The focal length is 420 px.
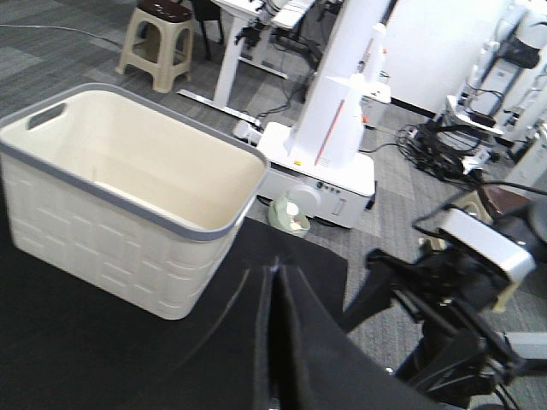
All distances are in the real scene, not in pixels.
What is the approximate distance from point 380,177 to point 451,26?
1566 millimetres

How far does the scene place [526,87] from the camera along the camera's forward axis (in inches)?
138.47

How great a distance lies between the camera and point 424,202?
273.5 centimetres

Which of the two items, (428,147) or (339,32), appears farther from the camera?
(428,147)

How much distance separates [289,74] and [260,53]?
0.317 metres

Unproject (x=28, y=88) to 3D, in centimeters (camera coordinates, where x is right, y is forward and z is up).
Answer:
(-141.7, 248.2, 57.1)

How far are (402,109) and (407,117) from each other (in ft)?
0.490

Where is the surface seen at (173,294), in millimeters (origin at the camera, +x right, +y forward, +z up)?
(-142, 610, -156)

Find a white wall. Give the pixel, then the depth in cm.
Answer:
(435, 42), 353.8 cm

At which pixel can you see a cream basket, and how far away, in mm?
[128, 248], 588 mm

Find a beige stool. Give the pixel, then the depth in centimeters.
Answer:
(163, 33), 266.9 centimeters

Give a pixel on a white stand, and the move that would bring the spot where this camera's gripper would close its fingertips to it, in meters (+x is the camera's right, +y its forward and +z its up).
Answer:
(329,146), offset (0.274, 1.886, 0.222)

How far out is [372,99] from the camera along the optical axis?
3.074 m

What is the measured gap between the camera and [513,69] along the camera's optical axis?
334.6 centimetres

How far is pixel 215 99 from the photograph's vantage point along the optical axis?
2.800 m

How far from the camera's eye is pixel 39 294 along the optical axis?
62.0 centimetres

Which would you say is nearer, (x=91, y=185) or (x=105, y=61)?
(x=91, y=185)

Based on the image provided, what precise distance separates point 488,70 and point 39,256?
361.6cm

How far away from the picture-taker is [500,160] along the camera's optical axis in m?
3.722

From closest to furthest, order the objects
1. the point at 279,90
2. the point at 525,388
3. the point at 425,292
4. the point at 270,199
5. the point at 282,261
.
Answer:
the point at 425,292 → the point at 282,261 → the point at 525,388 → the point at 270,199 → the point at 279,90

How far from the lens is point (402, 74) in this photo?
3.743m
